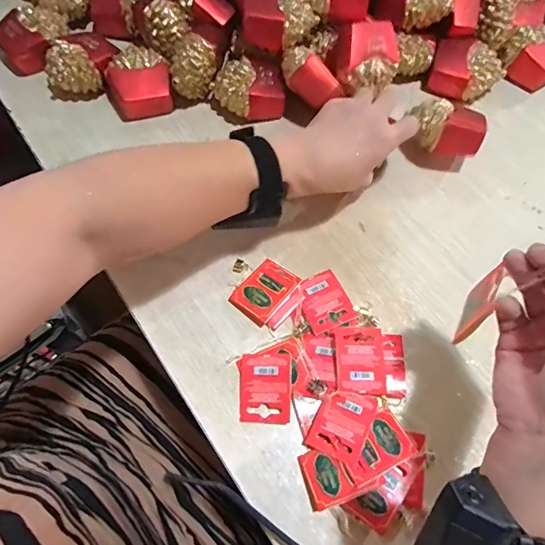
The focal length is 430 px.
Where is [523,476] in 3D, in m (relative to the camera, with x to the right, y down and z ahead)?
(0.143, 0.117, 0.248)

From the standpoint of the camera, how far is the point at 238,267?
0.443m

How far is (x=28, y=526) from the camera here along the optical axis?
0.233 meters

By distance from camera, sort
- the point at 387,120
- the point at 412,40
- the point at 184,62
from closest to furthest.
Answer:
the point at 387,120
the point at 184,62
the point at 412,40

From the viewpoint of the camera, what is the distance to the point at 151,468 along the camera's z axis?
0.492m

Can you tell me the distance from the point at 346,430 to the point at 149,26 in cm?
49.0

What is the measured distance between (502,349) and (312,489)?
18.4 centimetres

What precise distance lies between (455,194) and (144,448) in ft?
1.513

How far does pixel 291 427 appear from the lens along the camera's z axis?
38.1 centimetres

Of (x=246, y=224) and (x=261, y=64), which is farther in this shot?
(x=261, y=64)

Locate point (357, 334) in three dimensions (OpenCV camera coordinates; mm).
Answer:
(79, 58, 407)

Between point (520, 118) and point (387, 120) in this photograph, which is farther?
point (520, 118)

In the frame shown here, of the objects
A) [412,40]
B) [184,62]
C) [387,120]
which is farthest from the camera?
[412,40]

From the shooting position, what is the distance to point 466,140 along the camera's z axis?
0.471 m

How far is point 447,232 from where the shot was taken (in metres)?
0.473

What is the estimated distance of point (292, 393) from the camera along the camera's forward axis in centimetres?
38.6

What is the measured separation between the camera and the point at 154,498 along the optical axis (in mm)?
475

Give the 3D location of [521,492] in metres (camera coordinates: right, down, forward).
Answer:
(0.142, 0.125, 0.248)

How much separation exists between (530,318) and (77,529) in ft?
1.047

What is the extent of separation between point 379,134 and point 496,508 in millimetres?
314

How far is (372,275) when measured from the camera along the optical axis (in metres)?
0.450

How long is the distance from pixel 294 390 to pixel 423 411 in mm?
118
